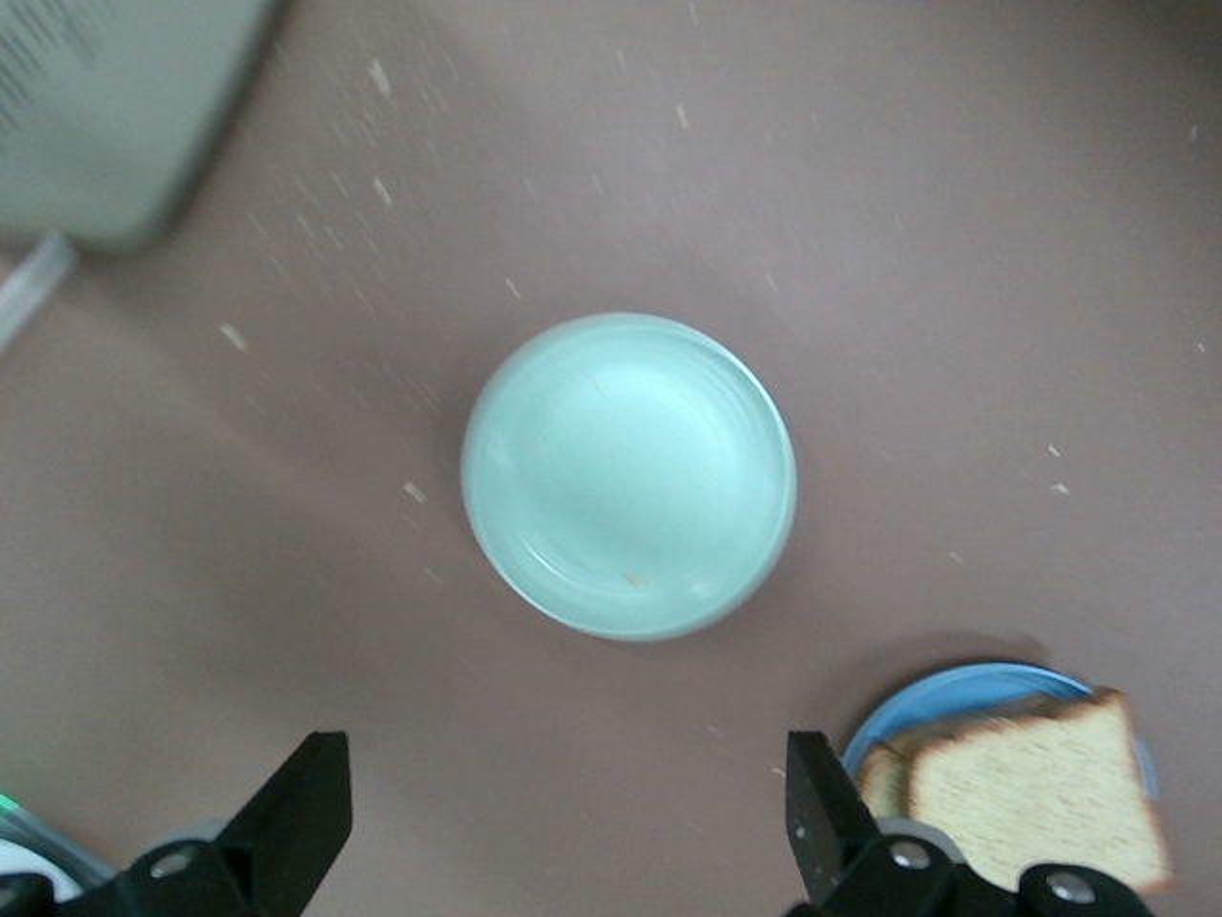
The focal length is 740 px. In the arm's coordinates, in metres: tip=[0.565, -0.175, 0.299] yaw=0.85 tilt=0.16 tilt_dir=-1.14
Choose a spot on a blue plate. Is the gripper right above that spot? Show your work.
Blue plate: pixel (631, 478)
Where the gripper would land: (632, 450)
Gap right in the picture ≈ -0.002 m
Gap up in the picture ≈ -0.018 m
Picture right, in the arm's axes = (cos(yaw), sin(yaw)) = (cos(0.85), sin(0.85)) = (0.660, 0.751)
Picture up, in the arm's axes = (-sin(yaw), cos(yaw)) = (-0.751, 0.660)
Move = gap right · picture right + gap up · picture up = -0.002 · (0.660, 0.751) + (-0.018) · (-0.751, 0.660) = (0.012, -0.013) m
Goal = tip + move = (0.565, -0.175) + (0.012, -0.013) = (0.577, -0.188) m
Length of the move = √(0.012² + (-0.013)²) = 0.018 m
Lined up (within 0.02 m)? 0.018 < 0.02, so yes
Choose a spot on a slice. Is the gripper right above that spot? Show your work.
Slice: pixel (1041, 788)
Where the gripper would land: (632, 450)
Gap right in the picture ≈ 0.254 m
Gap up in the picture ≈ -0.208 m
Picture right, in the arm's axes = (cos(yaw), sin(yaw)) = (cos(0.85), sin(0.85)) = (0.660, 0.751)
Picture up, in the arm's axes = (-sin(yaw), cos(yaw)) = (-0.751, 0.660)
Move = gap right · picture right + gap up · picture up = 0.254 · (0.660, 0.751) + (-0.208) · (-0.751, 0.660) = (0.324, 0.053) m
Goal = tip + move = (0.565, -0.175) + (0.324, 0.053) = (0.889, -0.122) m
Length of the move = √(0.324² + 0.053²) = 0.328 m
Lined up (within 0.02 m)? 0.328 ≥ 0.02, so no
